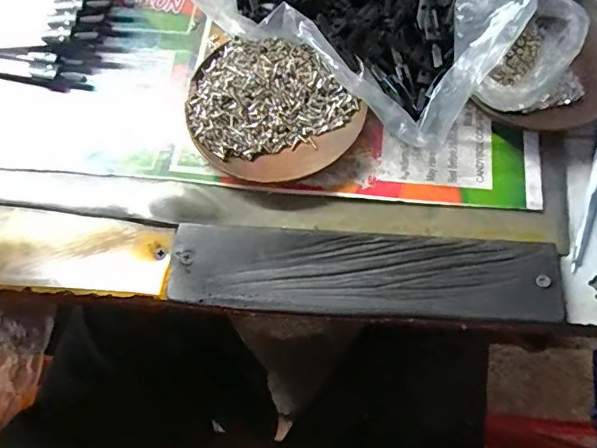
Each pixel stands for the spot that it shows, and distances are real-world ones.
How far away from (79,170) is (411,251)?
8.65 inches

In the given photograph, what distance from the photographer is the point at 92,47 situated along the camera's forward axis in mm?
351

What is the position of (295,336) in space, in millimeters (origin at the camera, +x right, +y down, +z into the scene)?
(-3, 216, 895)

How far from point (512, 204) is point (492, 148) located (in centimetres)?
4.0

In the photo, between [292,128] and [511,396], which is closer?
[292,128]

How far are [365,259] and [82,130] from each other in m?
0.208

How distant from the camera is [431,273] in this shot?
0.883 feet

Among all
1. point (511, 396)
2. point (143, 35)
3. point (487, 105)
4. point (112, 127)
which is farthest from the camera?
point (511, 396)

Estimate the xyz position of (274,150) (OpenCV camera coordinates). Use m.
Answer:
(-0.014, -0.047, 0.307)

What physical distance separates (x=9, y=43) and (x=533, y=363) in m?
0.878

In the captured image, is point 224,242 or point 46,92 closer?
point 224,242

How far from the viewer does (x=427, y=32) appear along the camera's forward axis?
304mm

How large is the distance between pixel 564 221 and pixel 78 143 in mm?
317

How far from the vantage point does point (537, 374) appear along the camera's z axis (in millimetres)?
823

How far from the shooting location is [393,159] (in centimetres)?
30.5

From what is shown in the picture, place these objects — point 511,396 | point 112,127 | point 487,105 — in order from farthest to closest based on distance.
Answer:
point 511,396
point 112,127
point 487,105

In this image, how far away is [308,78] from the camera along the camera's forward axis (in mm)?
306

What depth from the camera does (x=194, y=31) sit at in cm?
35.8

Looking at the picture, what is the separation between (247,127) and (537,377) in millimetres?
777

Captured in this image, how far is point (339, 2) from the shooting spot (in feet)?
1.044

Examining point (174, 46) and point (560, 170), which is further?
point (174, 46)

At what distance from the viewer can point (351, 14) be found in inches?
12.47

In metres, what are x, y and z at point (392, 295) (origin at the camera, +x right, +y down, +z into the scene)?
(0.055, 0.042, 0.268)
